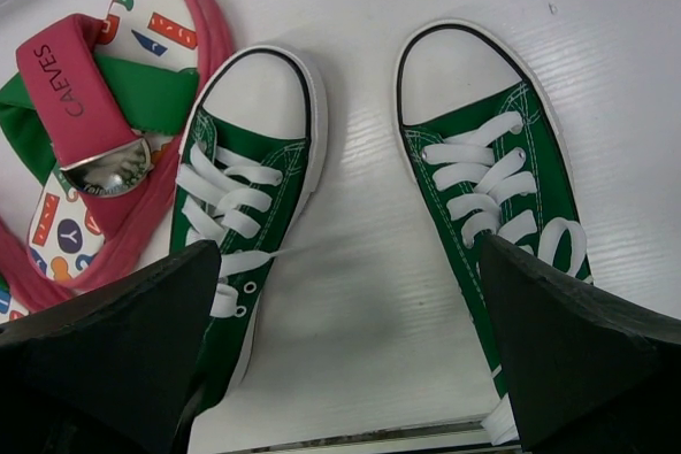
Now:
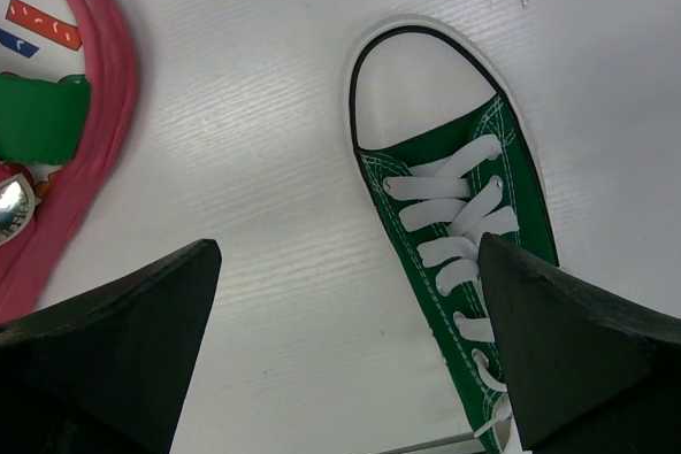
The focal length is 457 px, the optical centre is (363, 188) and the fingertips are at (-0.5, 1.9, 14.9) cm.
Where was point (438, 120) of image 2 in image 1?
[469, 99]
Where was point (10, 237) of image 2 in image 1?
[130, 189]
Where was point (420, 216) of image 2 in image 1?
[449, 177]
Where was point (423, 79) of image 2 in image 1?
[457, 66]
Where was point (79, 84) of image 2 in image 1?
[192, 74]
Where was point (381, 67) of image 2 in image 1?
[423, 57]
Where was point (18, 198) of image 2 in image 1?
[140, 157]
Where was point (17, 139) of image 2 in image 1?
[145, 112]
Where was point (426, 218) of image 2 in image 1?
[454, 178]
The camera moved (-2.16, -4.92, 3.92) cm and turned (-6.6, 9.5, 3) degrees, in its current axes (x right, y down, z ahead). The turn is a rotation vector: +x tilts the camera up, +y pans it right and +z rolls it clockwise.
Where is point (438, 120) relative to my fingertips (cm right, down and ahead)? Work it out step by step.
In image 1: (469, 99)
Lens distortion: small
With the camera's turn undone = (469, 99) rotated by (6.6, -9.5, -3) degrees = (387, 42)
Disparity in y = 42 − 120 = -78 px
Pixels from centre = 42 − 188 = -146 px
Depth = (focal length × move down − pixels from centre × move ahead) / disparity = (457 × (-4.92) − (-146) × 3.92) / (-78) = (-2248.44 − (-572.32)) / (-78) = -1676.12 / (-78) = 21.5 cm
Right of the camera = (x − centre x) × depth / focal length = (438 − 363) × 21.5 / 457 = 3.5 cm
Down from the camera = (y − centre y) × depth / focal length = (120 − 188) × 21.5 / 457 = -3.2 cm
Offset = (right, down, depth) − fingertips = (3.5, -3.2, 21.5) − (-0.5, 1.9, 14.9) = (4.0, -5.1, 6.6) cm
Is that point where the fingertips would close? no
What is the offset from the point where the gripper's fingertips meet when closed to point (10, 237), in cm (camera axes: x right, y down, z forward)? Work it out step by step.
In image 1: (130, 189)
Lens distortion: small
With the camera's turn undone = (130, 189) rotated by (6.6, -9.5, -3) degrees = (22, 149)
Disparity in y = 149 − 237 = -88 px
Pixels from centre = 149 − 188 = -39 px
Depth = (focal length × move down − pixels from centre × move ahead) / disparity = (457 × (-4.92) − (-39) × 3.92) / (-88) = (-2248.44 − (-152.88)) / (-88) = -2095.56 / (-88) = 23.8 cm
Right of the camera ≈ -18.7 cm
Down from the camera ≈ 2.6 cm
Offset = (right, down, depth) − fingertips = (-18.7, 2.6, 23.8) − (-0.5, 1.9, 14.9) = (-18.2, 0.7, 8.9) cm
Is that point where the fingertips would close? no
